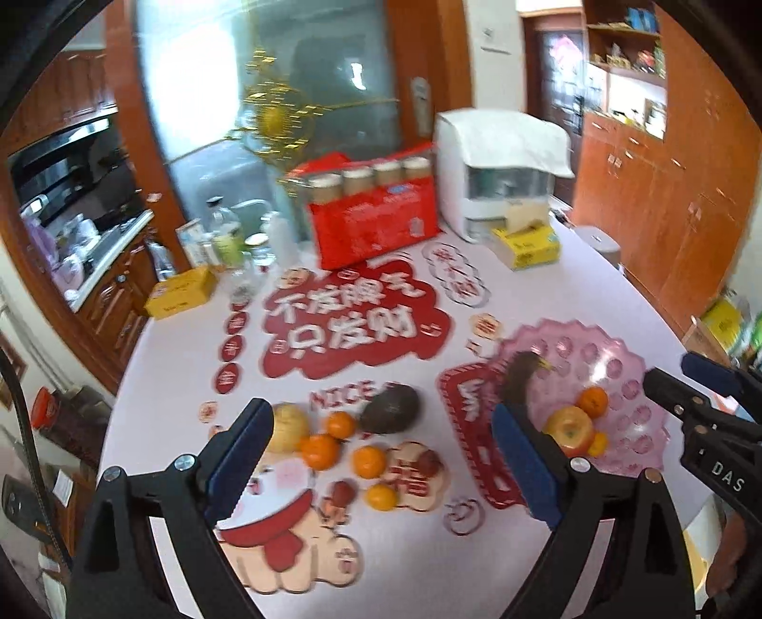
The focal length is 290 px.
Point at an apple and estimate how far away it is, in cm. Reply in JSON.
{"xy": [570, 426], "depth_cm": 25.8}
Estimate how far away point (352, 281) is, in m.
0.575
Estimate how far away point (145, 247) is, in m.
1.376
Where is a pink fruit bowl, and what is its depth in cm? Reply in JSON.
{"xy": [583, 355], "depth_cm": 34.0}
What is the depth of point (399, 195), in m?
0.551
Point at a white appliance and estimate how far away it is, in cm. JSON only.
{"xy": [498, 160], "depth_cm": 46.0}
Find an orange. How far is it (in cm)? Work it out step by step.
Location: (339, 424)
Edge pixels: (326, 418), (354, 432)
Apparent size = sqrt((354 - 326)**2 + (432 - 418)**2) = 31 px
Real size ~ 3.8 cm
Depth = focal length * real size / apparent size = 290 * 3.8 / 31 = 35.5 cm
